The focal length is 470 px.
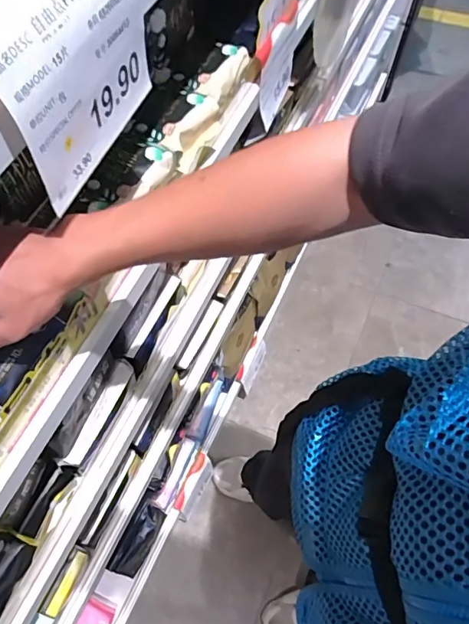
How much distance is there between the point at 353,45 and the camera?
157.0 centimetres

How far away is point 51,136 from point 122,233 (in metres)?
0.072

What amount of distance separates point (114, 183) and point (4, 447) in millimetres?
271

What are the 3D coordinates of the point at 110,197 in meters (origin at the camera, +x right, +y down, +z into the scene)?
(-0.122, -0.110, 0.453)

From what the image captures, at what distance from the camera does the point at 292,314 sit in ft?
5.411

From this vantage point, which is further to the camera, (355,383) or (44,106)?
(355,383)

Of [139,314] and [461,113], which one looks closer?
[461,113]

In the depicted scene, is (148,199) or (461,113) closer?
(461,113)

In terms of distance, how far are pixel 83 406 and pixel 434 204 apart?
17.17 inches

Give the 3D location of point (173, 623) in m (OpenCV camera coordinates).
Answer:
(-0.155, 0.793, 1.120)

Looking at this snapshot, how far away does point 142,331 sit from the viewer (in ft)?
2.103

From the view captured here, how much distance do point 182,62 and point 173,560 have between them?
1141 millimetres

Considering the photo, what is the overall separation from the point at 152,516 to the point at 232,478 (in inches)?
12.93

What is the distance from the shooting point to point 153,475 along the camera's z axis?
0.929m

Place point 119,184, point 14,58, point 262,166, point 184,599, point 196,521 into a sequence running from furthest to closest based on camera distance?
1. point 196,521
2. point 184,599
3. point 119,184
4. point 262,166
5. point 14,58

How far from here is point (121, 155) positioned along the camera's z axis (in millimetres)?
482

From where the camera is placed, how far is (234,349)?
1.184 m

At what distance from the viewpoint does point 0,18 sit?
22.7 centimetres

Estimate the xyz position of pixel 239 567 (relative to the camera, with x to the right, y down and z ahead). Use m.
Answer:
(0.012, 0.697, 1.222)

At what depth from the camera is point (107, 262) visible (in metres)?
0.320

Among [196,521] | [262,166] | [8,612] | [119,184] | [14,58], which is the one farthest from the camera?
[196,521]

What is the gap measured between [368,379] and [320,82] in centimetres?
90.6

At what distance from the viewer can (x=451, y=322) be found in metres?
1.743
